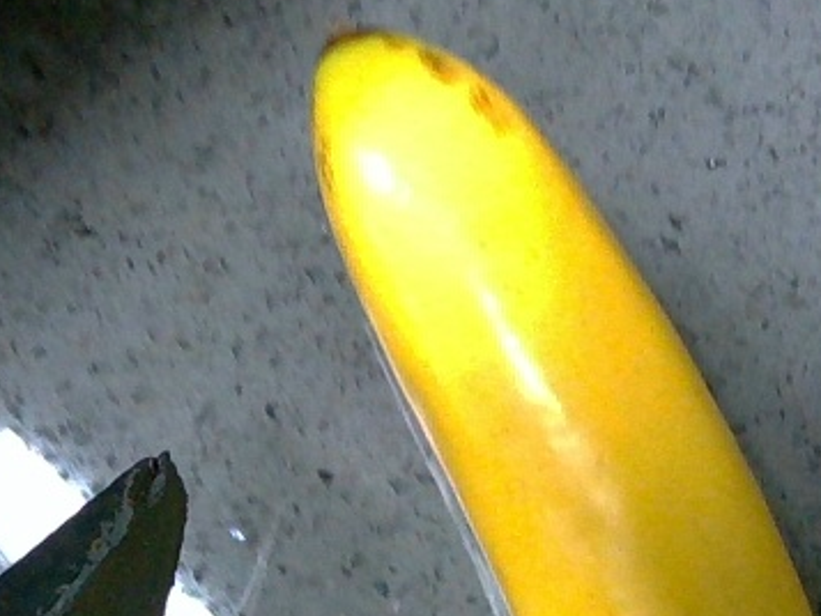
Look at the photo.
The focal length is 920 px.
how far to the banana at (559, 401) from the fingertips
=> 1.7 centimetres.
